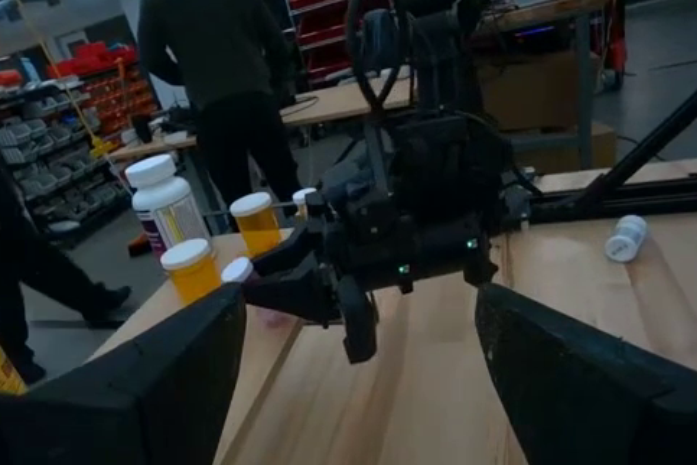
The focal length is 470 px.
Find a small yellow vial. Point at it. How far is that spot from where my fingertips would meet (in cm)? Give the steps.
Where the fingertips would meet: pixel (370, 308), depth ≈ 11.0 cm
Small yellow vial: pixel (188, 264), depth ≈ 41.8 cm
Forward = object depth - fingertip depth = 41.8 - 11.0 = 30.8 cm
Right of the fingertips ≈ -13.4 cm
Down from the fingertips ≈ 1.5 cm
Total distance = sqrt(forward^2 + right^2 + down^2) = sqrt(30.8^2 + (-13.4)^2 + 1.5^2) = 33.6 cm
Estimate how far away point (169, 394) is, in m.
0.065
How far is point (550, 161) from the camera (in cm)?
242.3
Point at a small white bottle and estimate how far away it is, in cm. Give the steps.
Pixel: (166, 208)
Opposite edges: (139, 216), (192, 194)
Size in the image = sqrt((192 - 139)^2 + (216 - 194)^2) = 57 px
True size ≈ 6.1 cm
Distance = focal length * true size / size in the image = 470 * 6.1 / 57 = 50.3 cm
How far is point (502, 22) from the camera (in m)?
2.166
